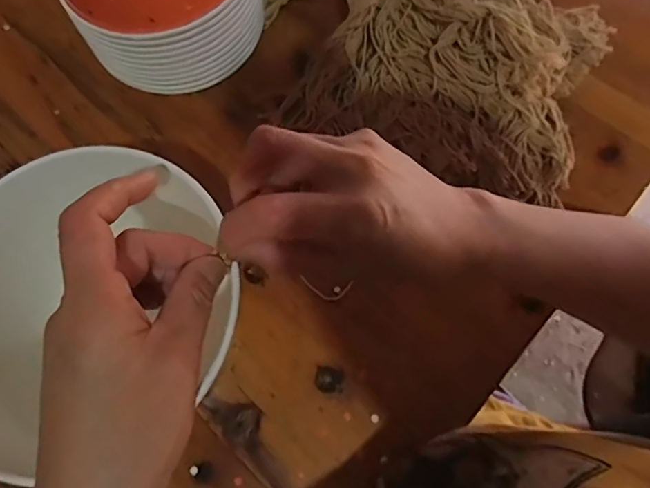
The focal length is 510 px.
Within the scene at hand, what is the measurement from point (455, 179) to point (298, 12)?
0.22 meters

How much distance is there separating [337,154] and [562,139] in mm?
253

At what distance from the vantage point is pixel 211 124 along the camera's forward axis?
433 mm

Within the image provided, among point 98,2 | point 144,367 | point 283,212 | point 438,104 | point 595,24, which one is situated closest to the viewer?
point 144,367

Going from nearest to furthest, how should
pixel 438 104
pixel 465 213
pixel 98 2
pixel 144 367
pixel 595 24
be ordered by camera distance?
1. pixel 144 367
2. pixel 465 213
3. pixel 98 2
4. pixel 438 104
5. pixel 595 24

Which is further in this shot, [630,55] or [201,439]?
[630,55]

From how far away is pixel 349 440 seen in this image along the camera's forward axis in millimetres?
378

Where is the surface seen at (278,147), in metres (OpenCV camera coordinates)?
(-0.021, -0.044, 0.222)

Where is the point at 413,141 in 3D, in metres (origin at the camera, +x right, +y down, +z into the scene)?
(0.069, -0.084, 0.404)

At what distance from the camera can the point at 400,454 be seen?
1.222ft

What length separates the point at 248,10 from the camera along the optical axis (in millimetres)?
412

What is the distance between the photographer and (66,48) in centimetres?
44.5

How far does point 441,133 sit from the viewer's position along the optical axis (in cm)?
39.3

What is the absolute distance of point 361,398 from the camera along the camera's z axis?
0.38 m

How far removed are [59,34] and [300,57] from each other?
236 millimetres

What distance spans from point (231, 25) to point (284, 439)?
323 millimetres

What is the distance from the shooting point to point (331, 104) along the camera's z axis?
1.393 ft

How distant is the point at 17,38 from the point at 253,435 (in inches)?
16.23

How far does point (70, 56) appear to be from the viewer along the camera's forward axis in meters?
0.44

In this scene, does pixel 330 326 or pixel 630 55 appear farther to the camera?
pixel 630 55

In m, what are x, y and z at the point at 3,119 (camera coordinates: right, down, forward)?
(-0.287, -0.111, 0.423)

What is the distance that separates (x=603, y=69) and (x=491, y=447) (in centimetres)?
33.3
